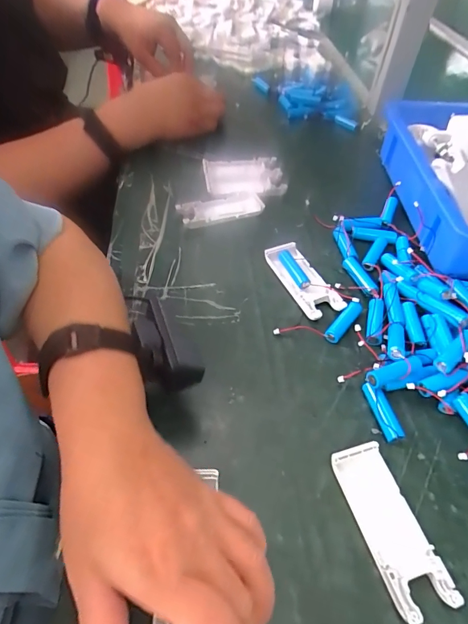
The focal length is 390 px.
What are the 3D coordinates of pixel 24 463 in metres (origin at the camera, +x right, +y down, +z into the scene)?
(-0.145, 0.105, 0.269)

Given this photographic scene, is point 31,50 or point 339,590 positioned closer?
point 339,590

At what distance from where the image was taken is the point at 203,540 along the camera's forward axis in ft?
0.664

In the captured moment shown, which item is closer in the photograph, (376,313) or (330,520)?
(330,520)

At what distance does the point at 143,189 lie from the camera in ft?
1.700

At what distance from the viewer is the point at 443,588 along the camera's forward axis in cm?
24.7

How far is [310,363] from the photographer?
356 millimetres

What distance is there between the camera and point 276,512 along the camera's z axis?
11.04 inches

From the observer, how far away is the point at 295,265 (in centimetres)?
42.4

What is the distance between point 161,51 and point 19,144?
0.350 m

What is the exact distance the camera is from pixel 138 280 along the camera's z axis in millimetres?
413

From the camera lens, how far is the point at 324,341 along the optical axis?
0.372m

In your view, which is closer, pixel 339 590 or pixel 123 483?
pixel 123 483

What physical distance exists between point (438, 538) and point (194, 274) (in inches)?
12.18

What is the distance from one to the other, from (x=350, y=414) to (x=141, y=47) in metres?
0.724

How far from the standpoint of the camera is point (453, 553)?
0.265m

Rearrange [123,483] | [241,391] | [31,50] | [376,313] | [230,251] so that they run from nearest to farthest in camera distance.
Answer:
[123,483], [241,391], [376,313], [230,251], [31,50]

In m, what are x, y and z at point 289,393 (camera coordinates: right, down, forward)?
(0.048, 0.070, 0.336)

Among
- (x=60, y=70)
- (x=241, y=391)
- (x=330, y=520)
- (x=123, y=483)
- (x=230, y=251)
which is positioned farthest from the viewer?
(x=60, y=70)

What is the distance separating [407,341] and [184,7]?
1052 millimetres

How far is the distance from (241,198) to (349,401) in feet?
0.971

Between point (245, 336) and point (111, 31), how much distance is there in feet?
2.181

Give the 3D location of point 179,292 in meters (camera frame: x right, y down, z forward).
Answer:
(-0.057, -0.020, 0.405)
